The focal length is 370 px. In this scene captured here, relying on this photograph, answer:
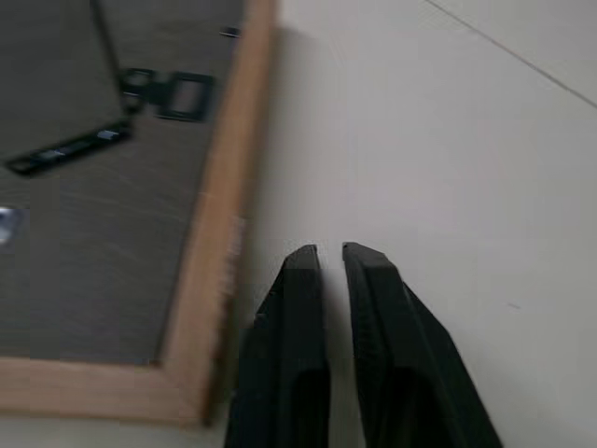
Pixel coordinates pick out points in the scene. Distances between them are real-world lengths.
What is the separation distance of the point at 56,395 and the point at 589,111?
0.711 ft

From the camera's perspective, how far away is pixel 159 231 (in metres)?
0.094

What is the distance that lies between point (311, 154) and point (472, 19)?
0.467ft

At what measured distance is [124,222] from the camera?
9.4 cm

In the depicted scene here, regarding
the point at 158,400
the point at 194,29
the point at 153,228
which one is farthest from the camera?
the point at 194,29

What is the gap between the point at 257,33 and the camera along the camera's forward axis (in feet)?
0.424

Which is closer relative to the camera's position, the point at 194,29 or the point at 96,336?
the point at 96,336

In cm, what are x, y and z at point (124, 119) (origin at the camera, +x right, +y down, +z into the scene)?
(-5.2, -3.2, 11.2)

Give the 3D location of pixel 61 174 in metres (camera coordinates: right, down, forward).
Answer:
(-0.063, -0.013, 0.098)

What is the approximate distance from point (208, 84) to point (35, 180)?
59 mm

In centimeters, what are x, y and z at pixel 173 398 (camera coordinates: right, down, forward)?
(-2.2, 3.1, 6.6)

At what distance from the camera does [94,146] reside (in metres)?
0.104

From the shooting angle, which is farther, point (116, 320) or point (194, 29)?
point (194, 29)

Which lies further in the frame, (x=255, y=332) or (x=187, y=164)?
(x=187, y=164)

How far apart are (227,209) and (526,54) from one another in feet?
0.601

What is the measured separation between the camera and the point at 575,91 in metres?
0.170

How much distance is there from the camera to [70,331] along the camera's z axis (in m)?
0.079

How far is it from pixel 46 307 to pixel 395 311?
7.5 cm

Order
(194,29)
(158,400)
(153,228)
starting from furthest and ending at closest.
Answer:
1. (194,29)
2. (153,228)
3. (158,400)

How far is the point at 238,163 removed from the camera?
3.75 inches

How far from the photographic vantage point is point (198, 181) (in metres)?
0.103

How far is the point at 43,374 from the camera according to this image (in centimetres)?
6.6
